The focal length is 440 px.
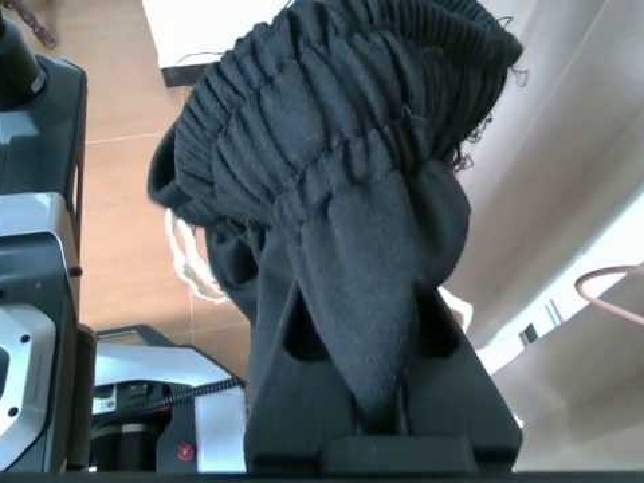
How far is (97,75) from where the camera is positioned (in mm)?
1788

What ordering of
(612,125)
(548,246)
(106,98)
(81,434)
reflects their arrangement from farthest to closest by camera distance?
1. (106,98)
2. (548,246)
3. (612,125)
4. (81,434)

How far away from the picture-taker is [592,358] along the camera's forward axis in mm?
821

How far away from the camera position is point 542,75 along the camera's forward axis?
72.9 centimetres

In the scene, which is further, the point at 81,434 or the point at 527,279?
the point at 527,279

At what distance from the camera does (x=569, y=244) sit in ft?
2.532

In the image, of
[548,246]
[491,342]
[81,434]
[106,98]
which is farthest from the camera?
[106,98]

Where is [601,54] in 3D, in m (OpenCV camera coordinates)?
(0.392, -0.262, 0.600)

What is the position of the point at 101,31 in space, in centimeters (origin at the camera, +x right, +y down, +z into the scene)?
(-100.2, -95.3, 194.3)

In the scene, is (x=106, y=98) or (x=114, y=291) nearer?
(x=114, y=291)

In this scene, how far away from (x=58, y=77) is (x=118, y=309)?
891 mm

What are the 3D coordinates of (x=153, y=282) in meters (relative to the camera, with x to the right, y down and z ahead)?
(-0.517, 0.126, 1.324)

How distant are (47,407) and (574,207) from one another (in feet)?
2.599

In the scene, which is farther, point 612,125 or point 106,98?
point 106,98

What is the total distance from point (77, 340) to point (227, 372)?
1.817 feet

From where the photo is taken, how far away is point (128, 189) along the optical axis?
149.6 cm

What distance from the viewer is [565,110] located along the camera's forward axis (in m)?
0.698

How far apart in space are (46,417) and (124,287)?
3.336ft

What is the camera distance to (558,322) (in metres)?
0.904

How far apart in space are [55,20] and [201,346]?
1.722 meters

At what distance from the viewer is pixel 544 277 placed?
86.9 cm

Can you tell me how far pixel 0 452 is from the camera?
33.2 cm

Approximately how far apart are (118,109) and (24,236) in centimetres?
147.8
